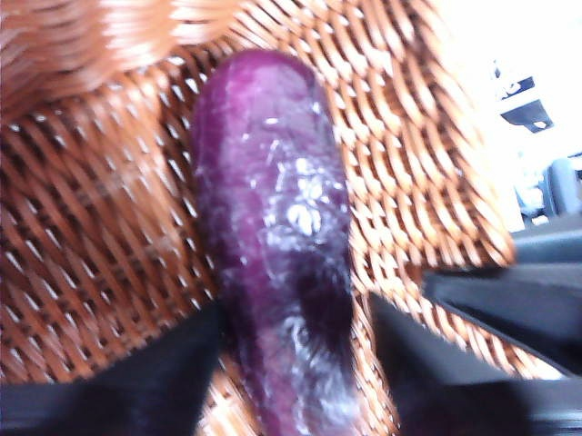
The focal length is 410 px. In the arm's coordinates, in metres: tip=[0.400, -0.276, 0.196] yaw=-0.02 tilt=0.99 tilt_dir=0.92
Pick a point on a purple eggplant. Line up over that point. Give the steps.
Purple eggplant: at (274, 208)
Where the gripper would land: (297, 302)
Offset right in the picture ~ -0.034 m
Offset up in the picture ~ 0.013 m
Picture right, in the arm's axes = (cos(yaw), sin(yaw)) = (cos(-0.02), sin(-0.02)) = (1.000, -0.020)
Picture up, in the arm's axes = (-sin(yaw), cos(yaw)) = (0.020, 1.000)
Move = offset right * picture right + offset up * picture up = -0.034 * (1.000, -0.020) + 0.013 * (0.020, 1.000) = (-0.034, 0.014) m
Target = tip + move = (0.400, -0.276) + (-0.034, 0.014) = (0.366, -0.262) m
Length of the move = sqrt((-0.034)**2 + 0.014**2) = 0.037 m
Lined up to begin with (within 0.02 m)? 0.037 >= 0.02, so no
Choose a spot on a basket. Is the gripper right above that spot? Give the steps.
Basket: at (105, 265)
Where the gripper would land: (297, 302)
Offset right in the picture ~ -0.051 m
Offset up in the picture ~ 0.009 m
Picture right, in the arm's axes = (cos(yaw), sin(yaw)) = (cos(-0.02), sin(-0.02)) = (1.000, -0.020)
Picture up, in the arm's axes = (-sin(yaw), cos(yaw)) = (0.020, 1.000)
Move = offset right * picture right + offset up * picture up = -0.051 * (1.000, -0.020) + 0.009 * (0.020, 1.000) = (-0.051, 0.010) m
Target = tip + move = (0.400, -0.276) + (-0.051, 0.010) = (0.349, -0.266) m
Length of the move = sqrt((-0.051)**2 + 0.010**2) = 0.052 m
Lined up (within 0.02 m)? 0.052 >= 0.02, so no
